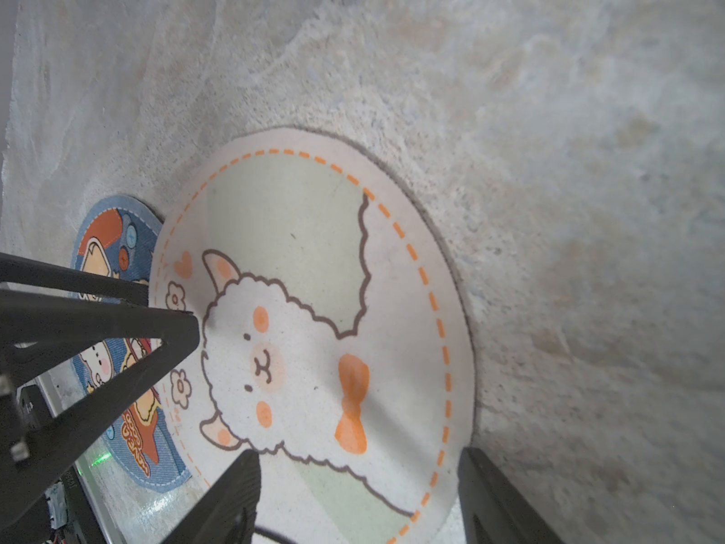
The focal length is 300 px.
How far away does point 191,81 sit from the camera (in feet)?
0.512

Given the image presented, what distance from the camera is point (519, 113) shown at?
0.280 ft

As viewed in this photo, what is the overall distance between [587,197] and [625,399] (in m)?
0.049

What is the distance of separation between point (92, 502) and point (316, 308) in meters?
0.305

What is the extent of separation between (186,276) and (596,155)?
183 millimetres

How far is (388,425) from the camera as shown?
0.111 m

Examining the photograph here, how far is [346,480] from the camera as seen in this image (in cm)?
12.2

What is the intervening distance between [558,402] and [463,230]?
2.06 inches

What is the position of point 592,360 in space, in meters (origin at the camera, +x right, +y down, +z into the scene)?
(0.060, 0.022, 0.080)

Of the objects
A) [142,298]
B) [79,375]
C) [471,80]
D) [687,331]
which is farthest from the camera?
[79,375]

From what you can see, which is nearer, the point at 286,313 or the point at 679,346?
the point at 679,346

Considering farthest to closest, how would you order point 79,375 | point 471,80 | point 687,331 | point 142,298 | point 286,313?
point 79,375 > point 142,298 > point 286,313 > point 471,80 > point 687,331

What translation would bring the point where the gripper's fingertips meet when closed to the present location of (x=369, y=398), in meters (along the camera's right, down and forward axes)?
(0.003, -0.009, 0.021)

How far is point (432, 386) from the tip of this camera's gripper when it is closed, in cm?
3.1

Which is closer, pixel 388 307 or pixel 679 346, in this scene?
pixel 679 346

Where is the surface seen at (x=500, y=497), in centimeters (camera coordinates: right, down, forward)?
(3.2, 4.9, 6.9)

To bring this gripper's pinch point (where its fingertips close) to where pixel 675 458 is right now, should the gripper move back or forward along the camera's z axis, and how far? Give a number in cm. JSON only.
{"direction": "back", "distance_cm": 2.1}

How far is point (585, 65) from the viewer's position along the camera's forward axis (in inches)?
3.07

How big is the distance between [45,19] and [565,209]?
1.234 feet

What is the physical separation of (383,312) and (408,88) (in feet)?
0.229

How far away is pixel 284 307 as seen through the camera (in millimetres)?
133

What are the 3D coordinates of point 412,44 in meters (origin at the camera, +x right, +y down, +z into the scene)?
(0.016, -0.067, 0.100)

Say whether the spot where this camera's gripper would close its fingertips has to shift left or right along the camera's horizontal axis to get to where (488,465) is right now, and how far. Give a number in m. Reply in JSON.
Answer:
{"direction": "right", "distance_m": 0.034}

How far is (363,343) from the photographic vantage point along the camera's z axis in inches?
4.49

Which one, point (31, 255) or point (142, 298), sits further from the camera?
point (31, 255)

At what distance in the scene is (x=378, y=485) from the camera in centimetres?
11.4

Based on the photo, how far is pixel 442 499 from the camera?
4.01 inches
